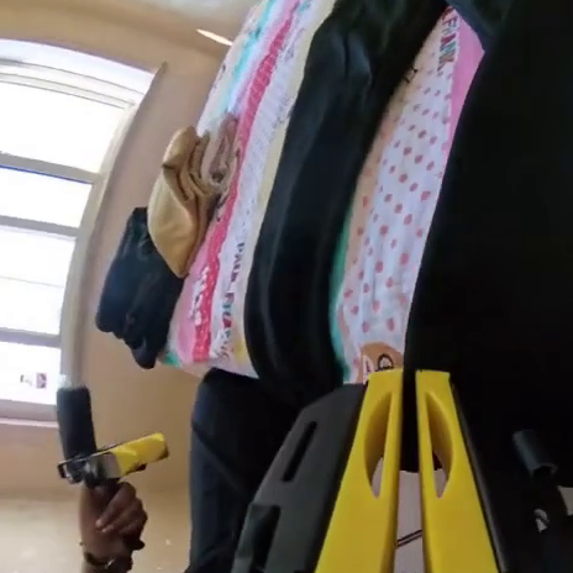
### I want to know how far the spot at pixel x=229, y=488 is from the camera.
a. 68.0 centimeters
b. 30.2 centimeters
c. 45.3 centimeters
c.

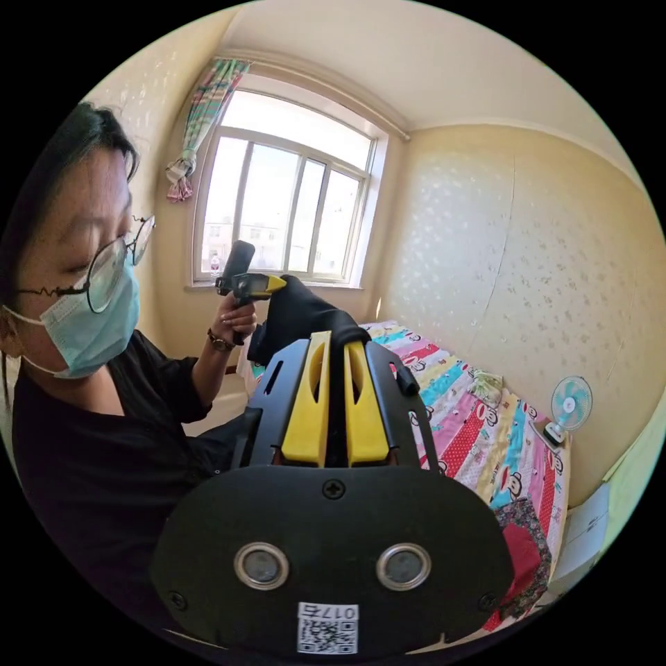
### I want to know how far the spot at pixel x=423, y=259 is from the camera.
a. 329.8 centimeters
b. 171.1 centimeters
b.

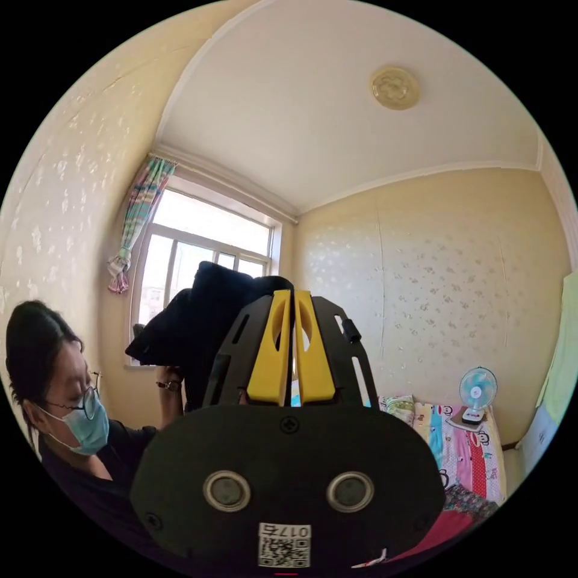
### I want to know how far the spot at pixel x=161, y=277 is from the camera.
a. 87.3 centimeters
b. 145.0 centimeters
b.

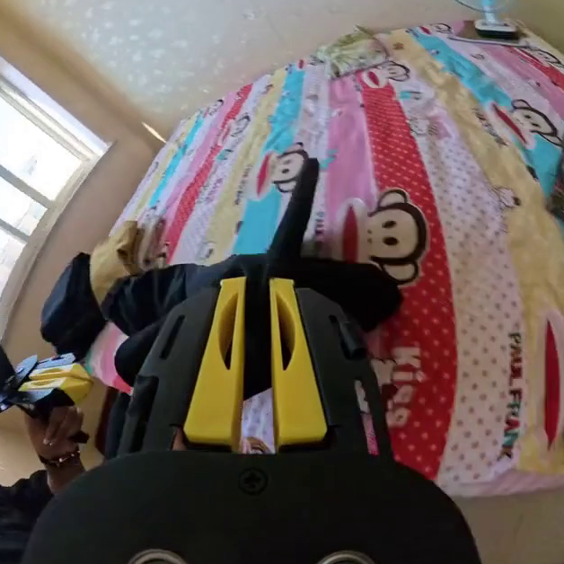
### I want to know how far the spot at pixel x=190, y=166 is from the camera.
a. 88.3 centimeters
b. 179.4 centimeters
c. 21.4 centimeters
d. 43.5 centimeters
a.

